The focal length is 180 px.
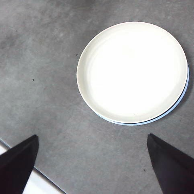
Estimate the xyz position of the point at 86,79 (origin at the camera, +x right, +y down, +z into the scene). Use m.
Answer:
(-0.022, -0.038, 0.386)

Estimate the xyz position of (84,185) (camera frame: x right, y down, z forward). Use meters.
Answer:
(-0.022, 0.157, 0.324)

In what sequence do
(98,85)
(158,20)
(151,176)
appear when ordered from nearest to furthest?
1. (151,176)
2. (98,85)
3. (158,20)

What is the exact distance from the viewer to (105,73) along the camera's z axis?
38.2 cm

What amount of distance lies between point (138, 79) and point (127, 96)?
41 millimetres

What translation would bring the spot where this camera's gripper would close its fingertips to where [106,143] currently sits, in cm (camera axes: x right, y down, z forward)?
(2.0, 5.7, 21.7)

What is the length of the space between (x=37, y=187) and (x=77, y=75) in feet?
0.752

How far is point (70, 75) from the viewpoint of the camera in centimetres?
41.0

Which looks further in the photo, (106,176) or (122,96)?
(122,96)

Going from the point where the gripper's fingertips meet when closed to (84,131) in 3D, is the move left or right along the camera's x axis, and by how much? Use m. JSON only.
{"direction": "left", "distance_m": 0.023}

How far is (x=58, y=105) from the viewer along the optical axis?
0.393m

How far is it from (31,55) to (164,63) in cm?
31.5

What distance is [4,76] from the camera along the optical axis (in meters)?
0.461

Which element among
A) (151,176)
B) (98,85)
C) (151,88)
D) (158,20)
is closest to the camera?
(151,176)

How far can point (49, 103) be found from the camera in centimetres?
40.0

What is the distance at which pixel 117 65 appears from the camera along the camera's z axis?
1.252 feet

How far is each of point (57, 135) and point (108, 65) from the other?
180 mm

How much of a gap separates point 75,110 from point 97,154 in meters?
0.099

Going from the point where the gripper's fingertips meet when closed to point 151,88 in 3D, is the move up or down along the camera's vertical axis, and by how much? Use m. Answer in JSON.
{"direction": "up", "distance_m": 0.045}

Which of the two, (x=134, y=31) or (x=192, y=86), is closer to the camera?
(x=192, y=86)

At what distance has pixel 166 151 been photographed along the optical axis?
9.6 centimetres

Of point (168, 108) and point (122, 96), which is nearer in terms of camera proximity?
point (168, 108)

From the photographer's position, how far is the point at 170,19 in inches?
15.59

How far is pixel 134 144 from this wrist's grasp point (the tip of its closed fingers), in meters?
0.222

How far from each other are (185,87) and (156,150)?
0.807 feet

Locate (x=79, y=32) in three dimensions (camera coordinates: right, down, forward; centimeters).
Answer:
(-4.2, -15.7, 44.3)

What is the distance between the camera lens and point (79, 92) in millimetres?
391
